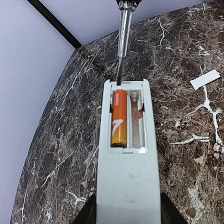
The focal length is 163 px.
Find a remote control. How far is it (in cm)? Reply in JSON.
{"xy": [128, 180], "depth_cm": 8.4}
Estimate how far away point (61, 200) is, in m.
0.340
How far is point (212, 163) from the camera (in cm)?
22.1
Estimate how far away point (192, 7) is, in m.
0.447
